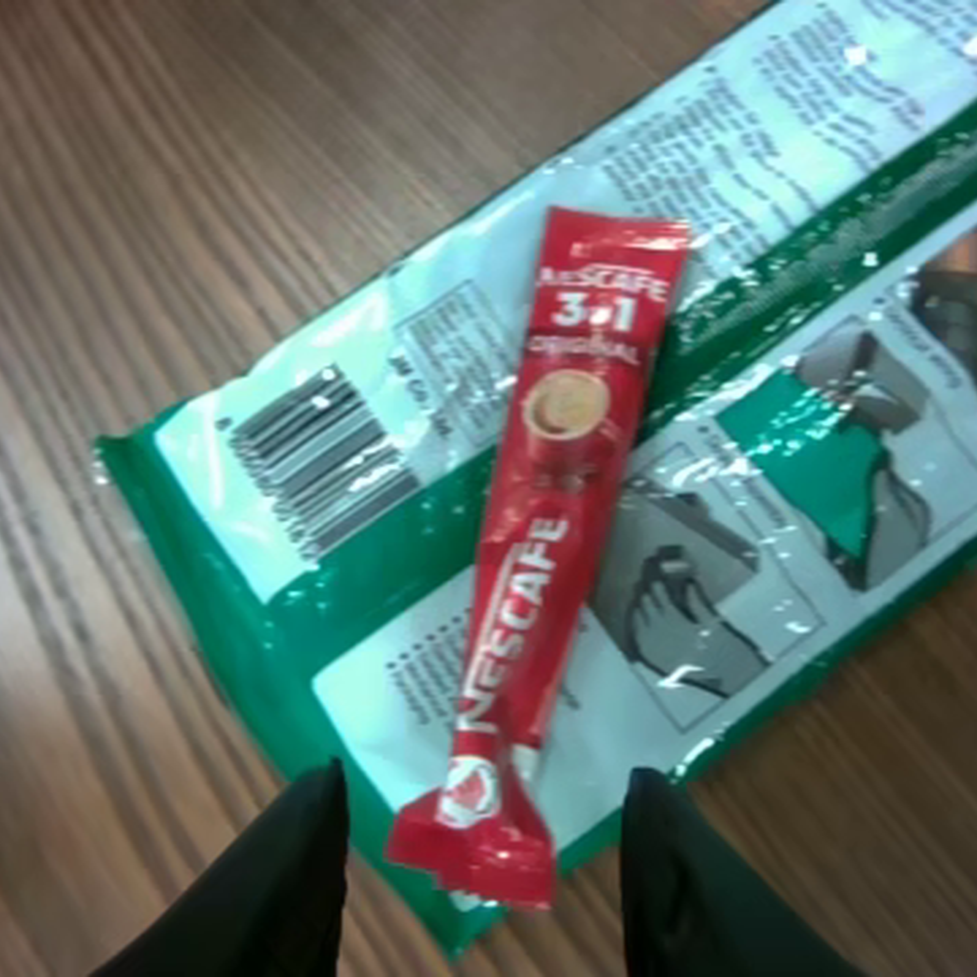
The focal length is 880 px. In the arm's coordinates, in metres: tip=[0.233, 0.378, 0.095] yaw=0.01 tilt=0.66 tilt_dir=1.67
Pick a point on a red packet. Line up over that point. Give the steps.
Red packet: at (470, 837)
Where the gripper would land: (512, 759)
Offset right in the picture ≈ -0.008 m
Offset up in the picture ≈ -0.014 m
Picture right, in the arm's axes = (cos(yaw), sin(yaw)) = (cos(0.01), sin(0.01)) = (1.000, 0.010)
Picture up, in the arm's axes = (-sin(yaw), cos(yaw)) = (-0.010, 1.000)
Move = offset right × picture right + offset up × picture up = -0.008 × (1.000, 0.010) + (-0.014) × (-0.010, 1.000) = (-0.008, -0.014) m
Goal = tip + move = (0.233, 0.378) + (-0.008, -0.014) = (0.225, 0.364) m
Length of the move = √((-0.008)² + (-0.014)²) = 0.016 m
Lined up before the move (within 0.02 m)? 0.016 < 0.02, so yes
